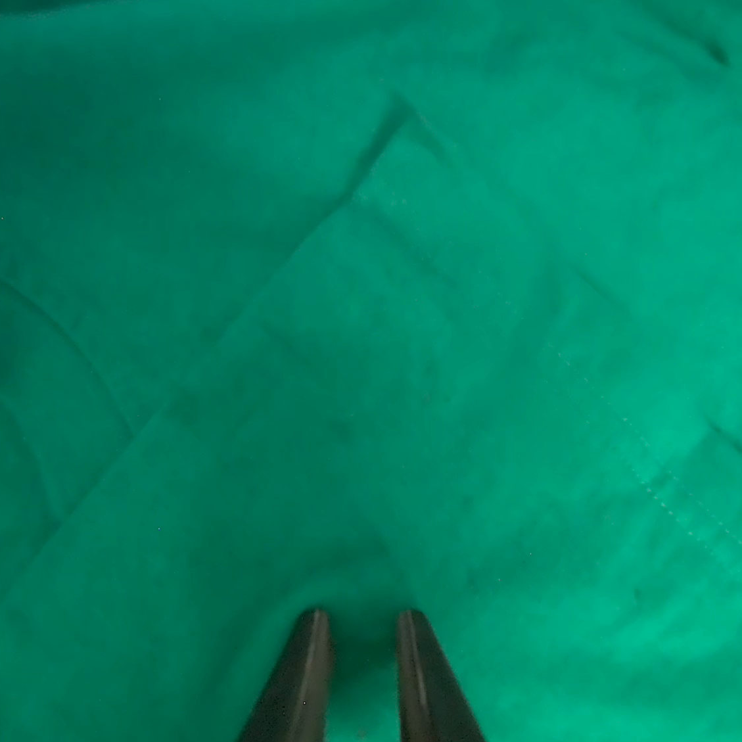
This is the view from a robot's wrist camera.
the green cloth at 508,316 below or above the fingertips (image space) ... above
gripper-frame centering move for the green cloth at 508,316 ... 0.032 meters to the right; 0.056 meters up
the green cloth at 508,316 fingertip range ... 0.073 meters
